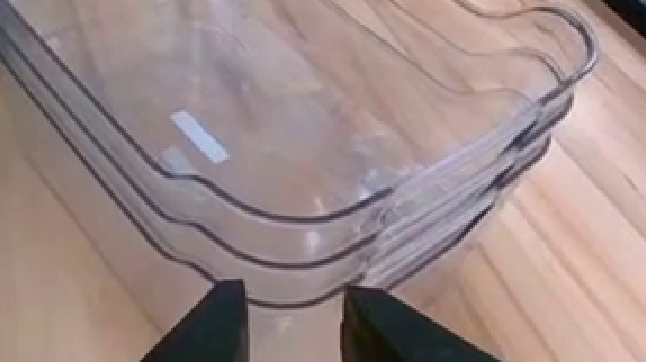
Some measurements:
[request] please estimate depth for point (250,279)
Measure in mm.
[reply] Around 226 millimeters.
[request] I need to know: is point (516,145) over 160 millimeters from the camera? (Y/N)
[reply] Y.
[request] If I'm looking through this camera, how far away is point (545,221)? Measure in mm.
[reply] Around 420 millimeters.
